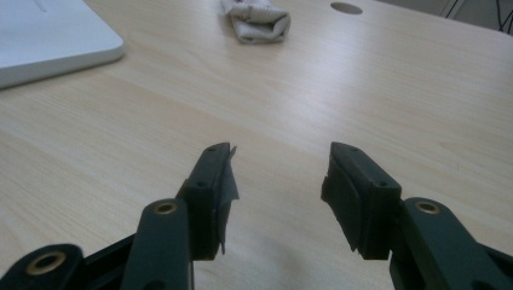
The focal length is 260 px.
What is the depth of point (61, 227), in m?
0.126
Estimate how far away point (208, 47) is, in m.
0.267
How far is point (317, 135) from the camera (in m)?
0.191
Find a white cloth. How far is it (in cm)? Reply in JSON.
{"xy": [260, 21], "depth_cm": 27.1}
